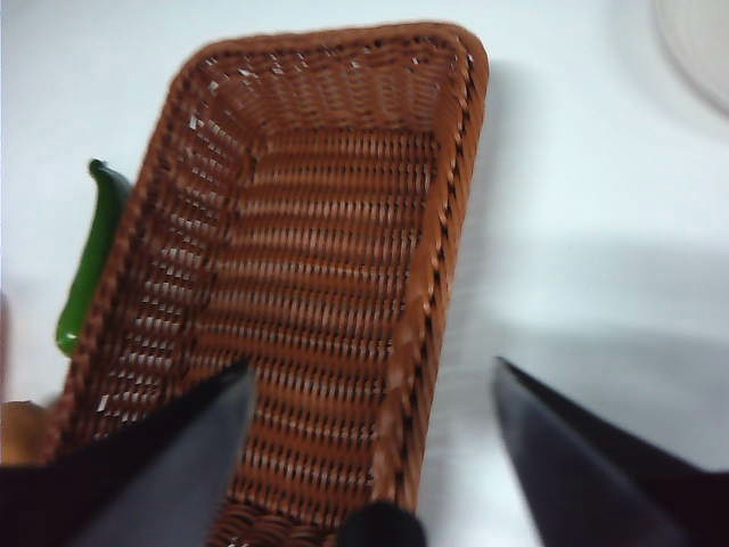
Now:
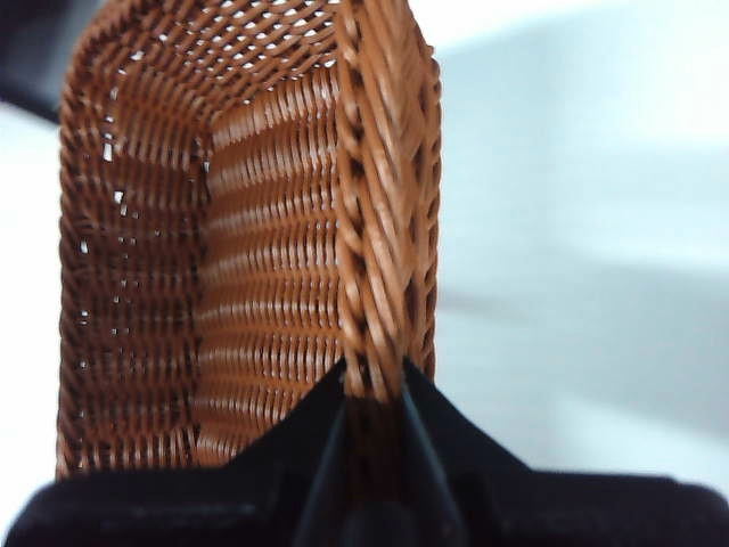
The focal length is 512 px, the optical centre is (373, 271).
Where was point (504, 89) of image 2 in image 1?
hidden
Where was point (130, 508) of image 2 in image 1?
on the gripper
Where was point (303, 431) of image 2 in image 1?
on the gripper
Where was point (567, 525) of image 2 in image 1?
on the gripper
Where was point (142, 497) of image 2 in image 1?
on the gripper
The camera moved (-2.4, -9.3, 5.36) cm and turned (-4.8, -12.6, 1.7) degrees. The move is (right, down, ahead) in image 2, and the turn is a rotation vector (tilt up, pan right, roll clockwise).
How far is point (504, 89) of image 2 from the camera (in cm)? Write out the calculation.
Same point in image 1: hidden, so can't triangulate
Depth by eye ≈ 30.4 cm
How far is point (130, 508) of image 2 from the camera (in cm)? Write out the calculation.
Same point in image 1: it moves with the camera, so can't triangulate
Depth by eye ≈ 5.4 cm
